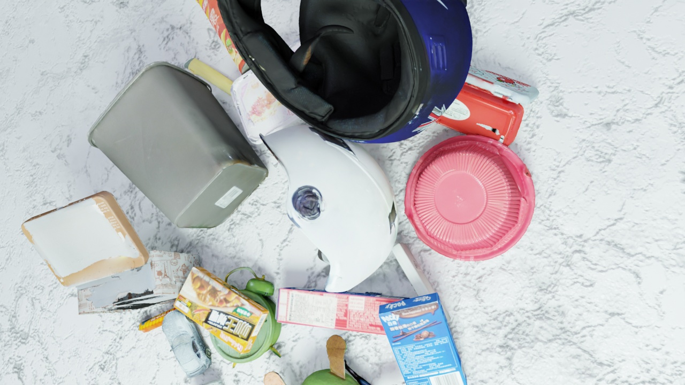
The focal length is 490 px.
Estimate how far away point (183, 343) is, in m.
0.839
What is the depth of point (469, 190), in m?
0.685
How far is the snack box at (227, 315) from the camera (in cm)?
79.4
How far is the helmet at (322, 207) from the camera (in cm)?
71.7
